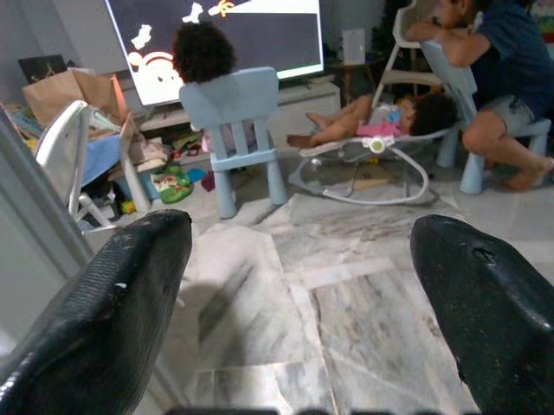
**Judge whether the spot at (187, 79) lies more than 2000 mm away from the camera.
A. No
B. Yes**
A. No

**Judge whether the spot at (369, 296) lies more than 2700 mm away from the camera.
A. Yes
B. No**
B. No

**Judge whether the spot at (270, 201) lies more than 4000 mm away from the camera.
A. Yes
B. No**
B. No

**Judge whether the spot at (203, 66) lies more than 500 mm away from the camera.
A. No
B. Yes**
B. Yes

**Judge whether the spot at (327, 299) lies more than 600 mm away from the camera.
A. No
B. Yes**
B. Yes

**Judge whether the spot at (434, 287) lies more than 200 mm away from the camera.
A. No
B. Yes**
A. No

